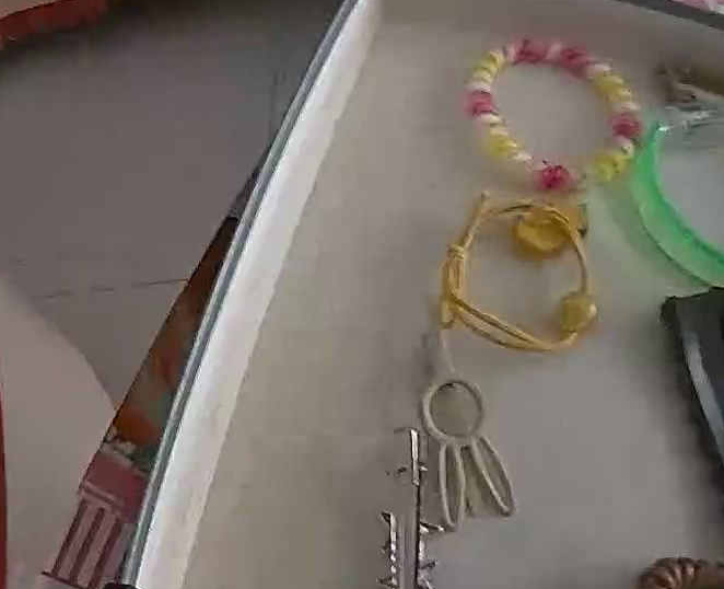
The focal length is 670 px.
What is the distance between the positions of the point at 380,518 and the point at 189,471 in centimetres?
5.5

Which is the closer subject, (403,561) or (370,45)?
(403,561)

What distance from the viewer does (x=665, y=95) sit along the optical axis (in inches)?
9.32

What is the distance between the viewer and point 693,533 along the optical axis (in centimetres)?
16.8

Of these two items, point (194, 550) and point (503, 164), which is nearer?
point (194, 550)

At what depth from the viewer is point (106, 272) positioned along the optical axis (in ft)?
2.914

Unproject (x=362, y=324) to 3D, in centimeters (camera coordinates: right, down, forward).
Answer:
(0.0, 0.9, 20.8)

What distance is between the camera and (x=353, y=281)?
215 mm

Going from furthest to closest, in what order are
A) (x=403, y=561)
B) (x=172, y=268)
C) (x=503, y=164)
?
(x=172, y=268), (x=503, y=164), (x=403, y=561)

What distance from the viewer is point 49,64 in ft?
3.523

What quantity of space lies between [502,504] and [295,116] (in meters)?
0.134

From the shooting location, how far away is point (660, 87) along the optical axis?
238 millimetres

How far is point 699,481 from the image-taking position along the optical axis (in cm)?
17.4

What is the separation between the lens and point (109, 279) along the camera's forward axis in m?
0.883

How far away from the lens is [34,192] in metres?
0.964

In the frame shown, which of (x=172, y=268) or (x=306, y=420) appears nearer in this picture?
(x=306, y=420)

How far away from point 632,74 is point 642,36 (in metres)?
0.017

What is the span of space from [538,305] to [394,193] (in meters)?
0.063

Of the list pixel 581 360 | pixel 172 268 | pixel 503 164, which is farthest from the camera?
pixel 172 268

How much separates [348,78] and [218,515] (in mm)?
160

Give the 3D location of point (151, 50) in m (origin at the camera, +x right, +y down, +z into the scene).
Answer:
(-0.357, -0.415, 1.049)

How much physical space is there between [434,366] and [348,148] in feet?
0.293

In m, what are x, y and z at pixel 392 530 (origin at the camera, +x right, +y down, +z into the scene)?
(0.008, 0.064, 0.177)
